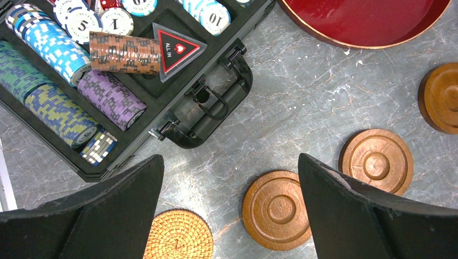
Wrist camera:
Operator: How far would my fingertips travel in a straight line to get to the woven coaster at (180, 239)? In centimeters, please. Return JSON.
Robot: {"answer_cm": 21.7}
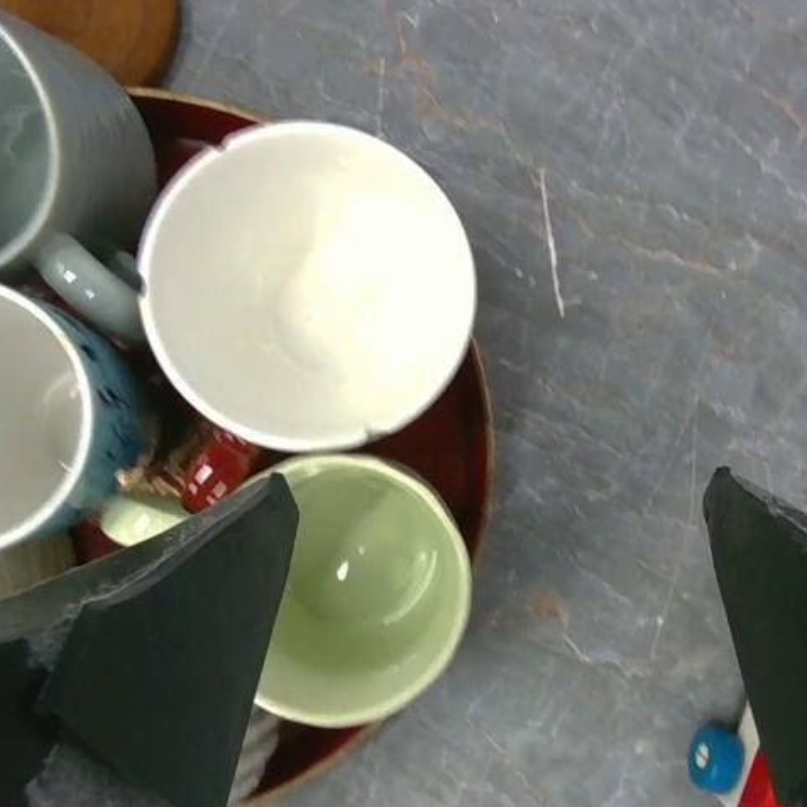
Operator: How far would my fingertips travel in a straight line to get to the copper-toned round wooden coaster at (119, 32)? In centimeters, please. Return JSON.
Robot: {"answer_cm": 29.8}
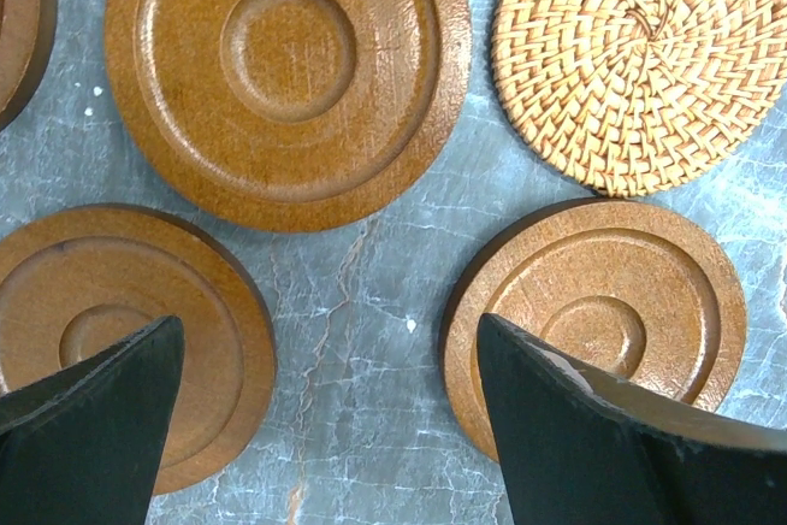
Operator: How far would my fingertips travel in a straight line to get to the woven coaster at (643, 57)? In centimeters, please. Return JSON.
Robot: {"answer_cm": 13.0}
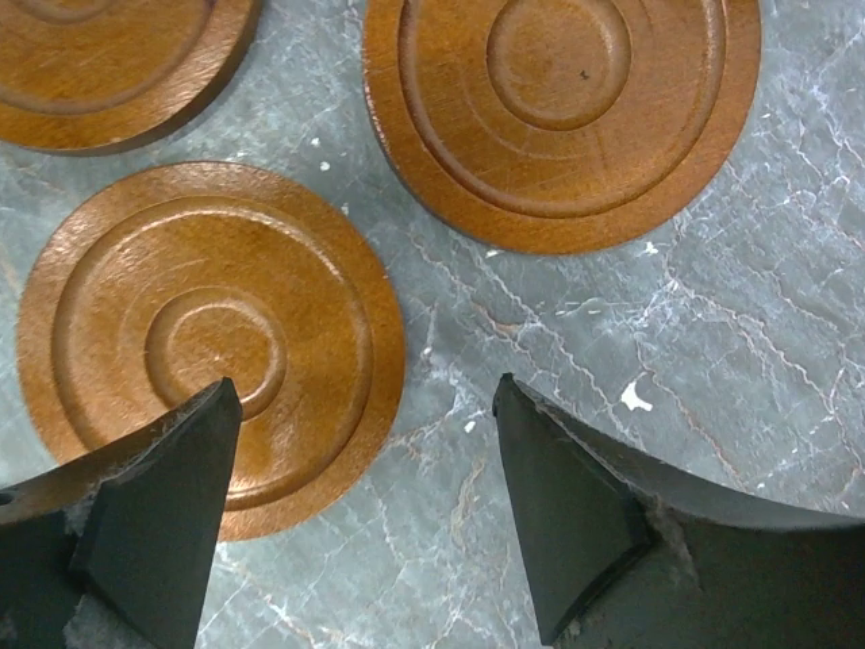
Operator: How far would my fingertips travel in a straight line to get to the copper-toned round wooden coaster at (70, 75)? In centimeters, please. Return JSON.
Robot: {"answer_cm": 11.7}
